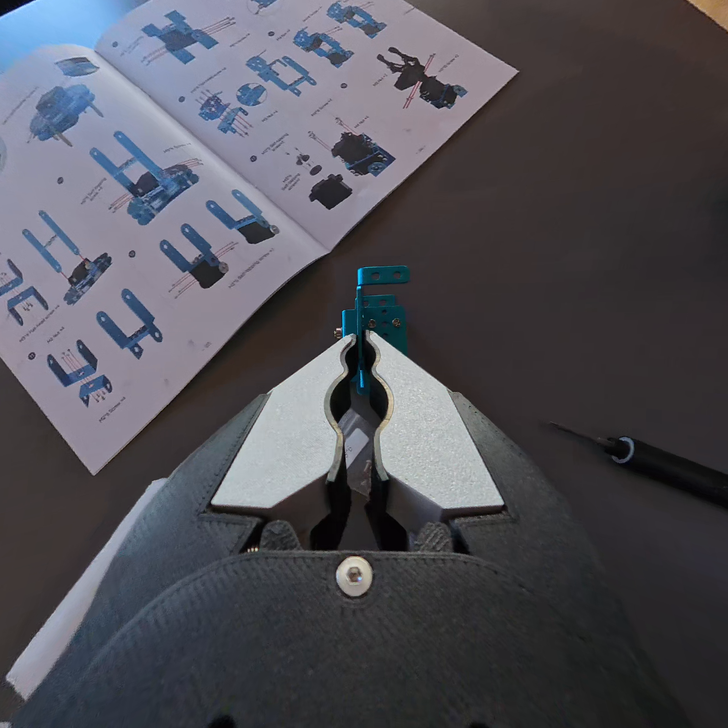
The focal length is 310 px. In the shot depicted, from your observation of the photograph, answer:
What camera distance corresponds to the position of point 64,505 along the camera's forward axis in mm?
185

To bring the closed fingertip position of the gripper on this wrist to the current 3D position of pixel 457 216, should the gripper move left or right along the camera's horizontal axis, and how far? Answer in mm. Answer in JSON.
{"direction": "right", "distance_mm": 66}

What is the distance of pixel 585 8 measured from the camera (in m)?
0.249

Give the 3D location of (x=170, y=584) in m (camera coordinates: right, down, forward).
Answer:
(-0.033, 0.038, 0.053)

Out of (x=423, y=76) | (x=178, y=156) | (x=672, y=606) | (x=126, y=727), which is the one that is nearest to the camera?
(x=126, y=727)

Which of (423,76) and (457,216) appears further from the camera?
(423,76)

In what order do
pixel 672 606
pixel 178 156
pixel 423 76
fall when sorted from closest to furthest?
pixel 672 606 < pixel 178 156 < pixel 423 76

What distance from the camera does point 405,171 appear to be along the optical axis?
223mm

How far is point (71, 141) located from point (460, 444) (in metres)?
0.334

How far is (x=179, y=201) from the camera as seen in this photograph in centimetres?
21.1

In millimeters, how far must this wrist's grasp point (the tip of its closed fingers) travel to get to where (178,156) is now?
202

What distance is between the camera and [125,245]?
210mm

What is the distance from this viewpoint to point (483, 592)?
0.158 ft

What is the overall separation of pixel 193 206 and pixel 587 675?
270 mm

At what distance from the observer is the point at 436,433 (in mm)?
82

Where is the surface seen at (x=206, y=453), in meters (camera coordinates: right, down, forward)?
(-0.040, 0.023, 0.077)

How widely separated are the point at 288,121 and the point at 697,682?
42.2cm

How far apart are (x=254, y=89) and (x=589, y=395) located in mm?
331

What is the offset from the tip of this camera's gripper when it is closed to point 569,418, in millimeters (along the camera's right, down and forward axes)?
(124, 47, 31)

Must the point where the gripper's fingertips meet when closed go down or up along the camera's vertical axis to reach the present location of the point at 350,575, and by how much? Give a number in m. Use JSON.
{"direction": "down", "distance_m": 0.051}

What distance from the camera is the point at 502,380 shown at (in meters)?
0.190

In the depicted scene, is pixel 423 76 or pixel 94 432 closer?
pixel 94 432

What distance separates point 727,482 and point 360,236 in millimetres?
252

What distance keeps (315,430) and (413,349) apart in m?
0.125

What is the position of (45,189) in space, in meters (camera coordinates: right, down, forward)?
(-0.231, -0.127, 0.222)

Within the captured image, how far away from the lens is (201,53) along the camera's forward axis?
25.2cm

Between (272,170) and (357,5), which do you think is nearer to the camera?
(272,170)
